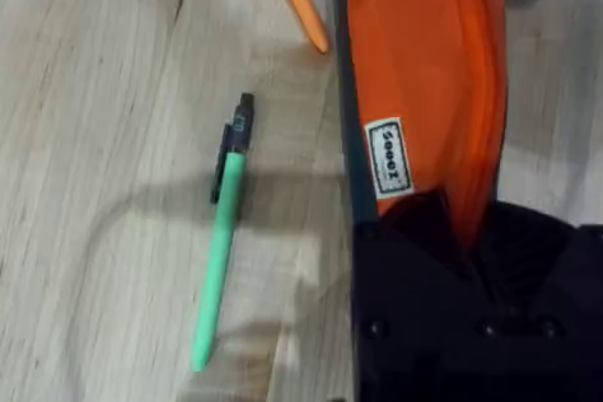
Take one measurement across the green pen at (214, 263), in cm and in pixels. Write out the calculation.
True span ≈ 14.6 cm
Edge pixels: (196, 371), (243, 95)
Span in the image = √((243 − 196)² + (371 − 95)²) = 280 px
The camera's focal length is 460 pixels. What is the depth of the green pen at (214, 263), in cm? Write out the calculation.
Depth = focal length × true span / span in the image = 460 × 14.6 / 280 = 24.0 cm
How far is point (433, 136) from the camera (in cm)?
19.1
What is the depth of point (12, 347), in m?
0.233
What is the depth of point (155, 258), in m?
0.244
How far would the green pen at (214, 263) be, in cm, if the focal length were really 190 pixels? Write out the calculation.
Depth = focal length × true span / span in the image = 190 × 14.6 / 280 = 9.9 cm
